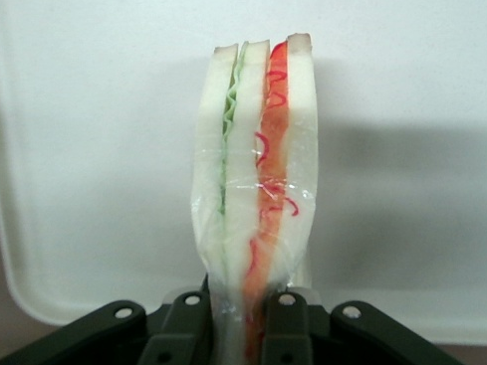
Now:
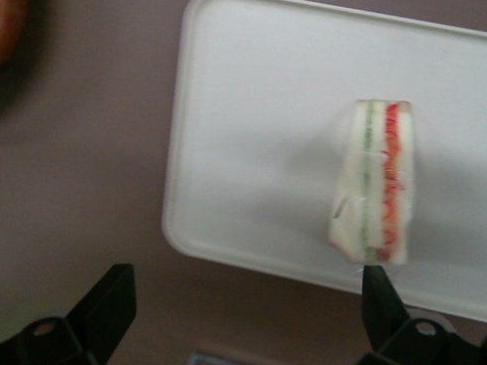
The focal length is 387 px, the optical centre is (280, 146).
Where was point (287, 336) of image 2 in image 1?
out of view
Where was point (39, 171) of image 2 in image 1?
out of view
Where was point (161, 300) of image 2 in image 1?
out of view
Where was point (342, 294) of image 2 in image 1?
hidden
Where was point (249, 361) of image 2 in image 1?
out of view
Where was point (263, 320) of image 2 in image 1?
out of view
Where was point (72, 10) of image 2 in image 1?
out of view
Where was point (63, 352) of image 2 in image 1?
on the gripper
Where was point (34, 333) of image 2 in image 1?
on the gripper
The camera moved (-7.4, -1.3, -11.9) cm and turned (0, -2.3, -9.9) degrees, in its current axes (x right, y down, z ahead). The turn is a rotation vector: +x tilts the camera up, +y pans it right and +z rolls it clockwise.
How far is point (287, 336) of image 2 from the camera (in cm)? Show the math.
Same point in image 1: out of view, so can't triangulate
Depth by eye ≈ 42.3 cm
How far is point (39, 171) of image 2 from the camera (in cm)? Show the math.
Same point in image 1: out of view, so can't triangulate
Depth by eye ≈ 41.5 cm
